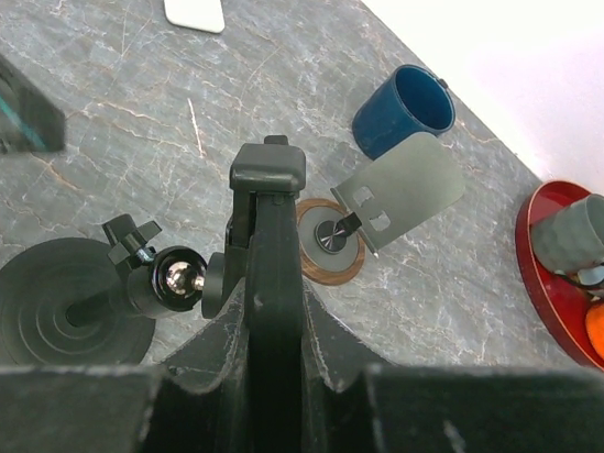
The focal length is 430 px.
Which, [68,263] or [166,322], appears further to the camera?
[166,322]

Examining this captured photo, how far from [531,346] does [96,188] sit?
0.522 metres

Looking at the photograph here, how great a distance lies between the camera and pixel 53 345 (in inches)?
10.52

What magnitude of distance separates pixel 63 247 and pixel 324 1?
49.6 centimetres

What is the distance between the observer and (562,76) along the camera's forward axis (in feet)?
2.034

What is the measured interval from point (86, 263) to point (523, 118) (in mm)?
658

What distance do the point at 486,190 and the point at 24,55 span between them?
572 mm

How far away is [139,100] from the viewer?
402 mm

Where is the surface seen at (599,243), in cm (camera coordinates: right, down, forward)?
(36.0, 2.1, 53.2)

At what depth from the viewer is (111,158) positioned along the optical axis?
36.7 cm

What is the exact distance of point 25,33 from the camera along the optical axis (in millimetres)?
372

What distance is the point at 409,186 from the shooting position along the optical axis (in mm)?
372

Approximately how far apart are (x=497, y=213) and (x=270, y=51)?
1.239ft

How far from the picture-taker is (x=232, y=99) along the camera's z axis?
45.7 cm

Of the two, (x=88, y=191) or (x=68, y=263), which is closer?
(x=68, y=263)

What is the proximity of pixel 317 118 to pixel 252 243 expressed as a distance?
413mm

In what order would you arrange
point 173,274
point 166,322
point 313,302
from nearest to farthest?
1. point 313,302
2. point 173,274
3. point 166,322

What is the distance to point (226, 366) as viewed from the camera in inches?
2.98

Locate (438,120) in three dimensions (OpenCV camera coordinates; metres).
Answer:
(0.158, -0.123, 0.505)

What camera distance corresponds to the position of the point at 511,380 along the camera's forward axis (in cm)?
3.4

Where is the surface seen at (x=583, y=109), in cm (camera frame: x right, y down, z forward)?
(40.7, -17.0, 63.5)

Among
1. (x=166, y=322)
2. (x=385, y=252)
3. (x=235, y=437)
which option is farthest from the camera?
(x=385, y=252)

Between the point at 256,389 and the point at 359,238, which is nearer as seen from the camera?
the point at 256,389
